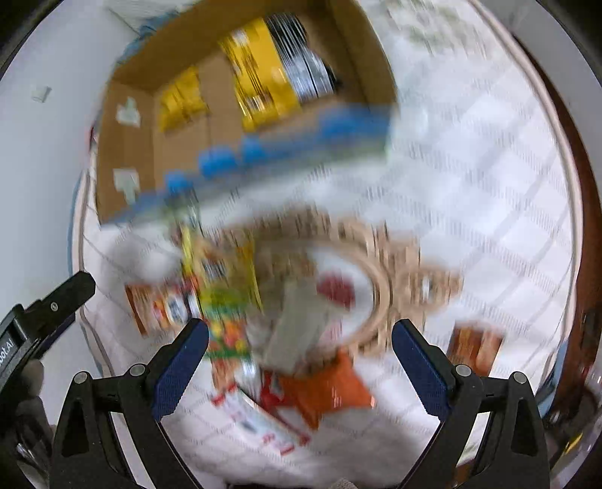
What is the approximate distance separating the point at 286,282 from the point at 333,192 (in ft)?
0.316

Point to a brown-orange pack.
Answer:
[476, 346]

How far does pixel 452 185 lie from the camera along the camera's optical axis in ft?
0.502

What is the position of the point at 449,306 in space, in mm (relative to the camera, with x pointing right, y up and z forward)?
(127, -46, 165)

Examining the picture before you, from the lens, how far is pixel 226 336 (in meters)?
0.244

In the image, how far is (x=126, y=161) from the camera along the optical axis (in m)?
0.251

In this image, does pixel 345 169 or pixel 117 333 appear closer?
pixel 345 169

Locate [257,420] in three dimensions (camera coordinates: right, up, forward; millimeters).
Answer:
(-52, -208, 228)

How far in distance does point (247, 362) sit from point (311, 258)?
13.9cm

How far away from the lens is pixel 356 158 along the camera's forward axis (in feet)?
0.609

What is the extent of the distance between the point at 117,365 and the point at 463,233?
19.19 inches

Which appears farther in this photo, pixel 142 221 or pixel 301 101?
pixel 142 221

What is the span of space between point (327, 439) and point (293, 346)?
5.33 inches

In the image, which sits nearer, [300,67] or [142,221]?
[300,67]

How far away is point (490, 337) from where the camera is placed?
14.9cm

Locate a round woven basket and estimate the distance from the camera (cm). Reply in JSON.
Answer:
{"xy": [380, 301], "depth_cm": 19.5}

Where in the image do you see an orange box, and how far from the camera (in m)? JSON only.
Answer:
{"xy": [158, 309], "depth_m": 0.258}

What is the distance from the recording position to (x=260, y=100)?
20.5 centimetres

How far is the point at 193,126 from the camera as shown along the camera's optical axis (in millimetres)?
238

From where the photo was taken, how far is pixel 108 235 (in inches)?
10.70
